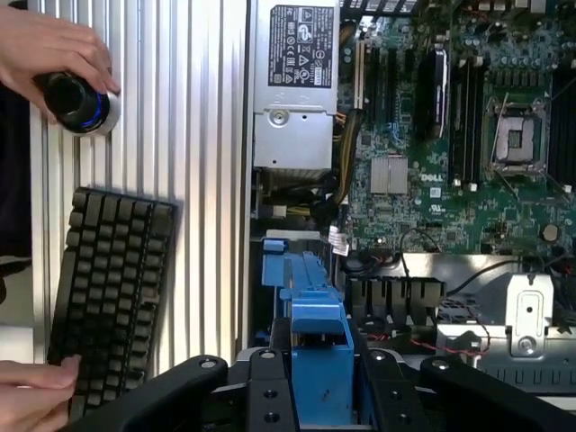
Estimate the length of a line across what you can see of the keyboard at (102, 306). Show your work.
Physical size ≈ 12.1 cm
Endpoints: (57, 299), (156, 316)
Size in pixels = √((156 − 57)² + (316 − 299)²) = 100 px
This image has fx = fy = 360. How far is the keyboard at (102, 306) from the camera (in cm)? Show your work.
Distance from the camera = focal length × physical size / size in pixels = 360 × 12.1 / 100 = 43.6 cm
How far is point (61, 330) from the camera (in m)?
0.428
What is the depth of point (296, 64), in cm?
28.1
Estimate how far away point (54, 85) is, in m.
0.396
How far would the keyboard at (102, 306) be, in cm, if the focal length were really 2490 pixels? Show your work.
Distance from the camera = focal length × physical size / size in pixels = 2490 × 12.1 / 100 = 301.3 cm
